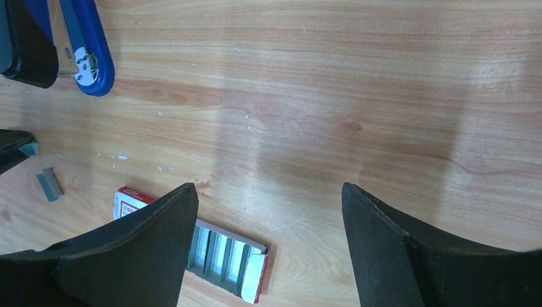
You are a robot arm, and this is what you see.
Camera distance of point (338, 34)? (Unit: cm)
15.4 cm
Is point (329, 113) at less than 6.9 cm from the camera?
no
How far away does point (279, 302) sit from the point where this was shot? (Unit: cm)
19.4 cm
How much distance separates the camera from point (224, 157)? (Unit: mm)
194 mm
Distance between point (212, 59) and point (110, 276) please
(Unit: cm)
14.6 cm
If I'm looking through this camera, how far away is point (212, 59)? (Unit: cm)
18.6 cm
